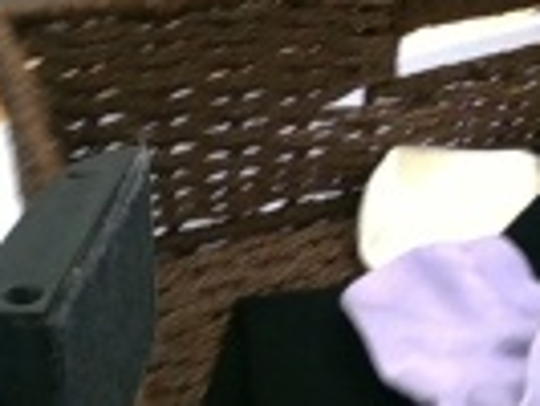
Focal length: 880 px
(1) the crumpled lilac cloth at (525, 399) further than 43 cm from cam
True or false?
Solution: false
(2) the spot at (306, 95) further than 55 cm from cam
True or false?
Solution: false
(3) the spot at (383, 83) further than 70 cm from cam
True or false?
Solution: false
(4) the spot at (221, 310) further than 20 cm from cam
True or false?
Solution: true
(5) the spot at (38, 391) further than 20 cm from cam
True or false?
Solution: false
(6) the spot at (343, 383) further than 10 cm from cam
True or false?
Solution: true
